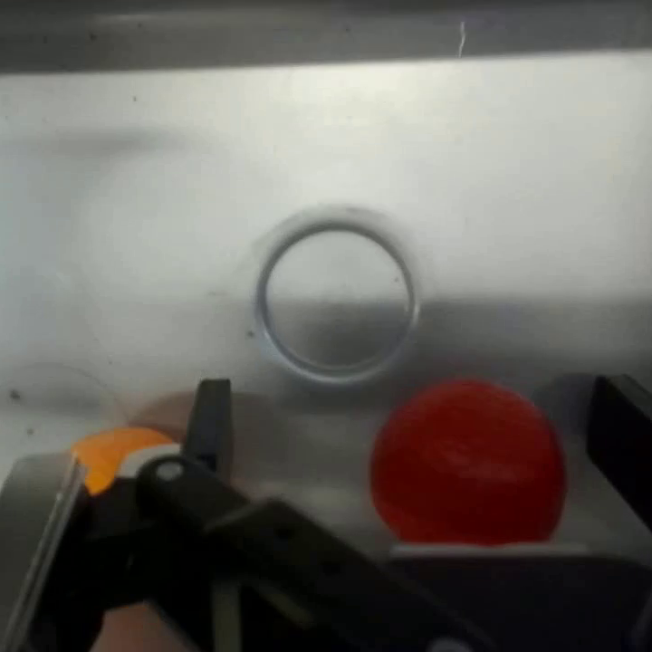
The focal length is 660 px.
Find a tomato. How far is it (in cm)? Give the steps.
Position in the image: (467, 464)
Opposite edges: (370, 462), (564, 462)
Size in the image = 564 - 370 = 194 px
Real size ~ 4.4 cm
Distance from the camera = focal length * real size / size in the image = 660 * 4.4 / 194 = 15.0 cm
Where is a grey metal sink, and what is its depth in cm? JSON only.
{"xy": [338, 137], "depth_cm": 16.6}
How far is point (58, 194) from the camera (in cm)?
18.2
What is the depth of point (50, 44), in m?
0.172
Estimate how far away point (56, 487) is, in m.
0.106
